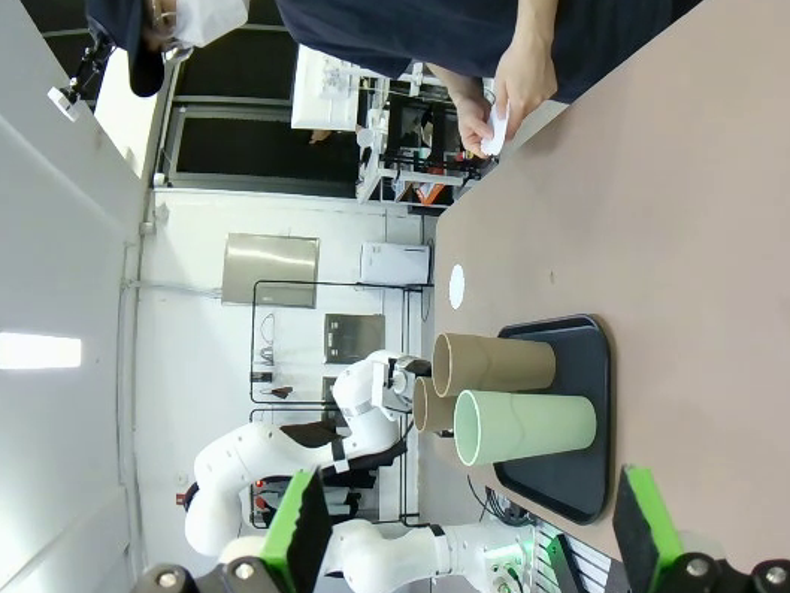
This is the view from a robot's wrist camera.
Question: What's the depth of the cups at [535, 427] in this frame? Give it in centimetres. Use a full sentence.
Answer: The camera is separated from the cups at [535, 427] by 60 cm.

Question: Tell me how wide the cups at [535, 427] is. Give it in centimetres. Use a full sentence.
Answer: Edge to edge, the cups at [535, 427] spans 7 cm.

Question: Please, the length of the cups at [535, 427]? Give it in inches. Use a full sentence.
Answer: The estimated length of the cups at [535, 427] is 7 in.

